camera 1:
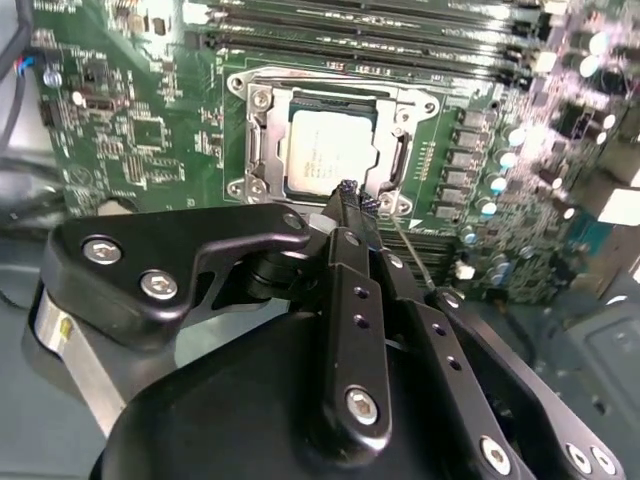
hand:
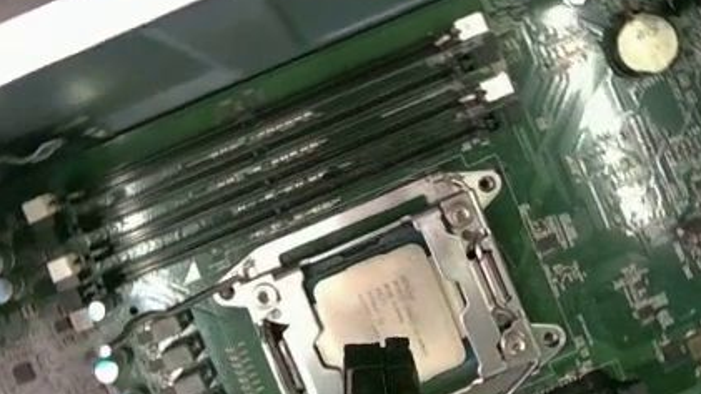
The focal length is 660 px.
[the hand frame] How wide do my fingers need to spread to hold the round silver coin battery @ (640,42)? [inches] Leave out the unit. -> 0.9
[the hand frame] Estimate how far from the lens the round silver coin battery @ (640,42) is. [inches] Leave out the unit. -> 8.5
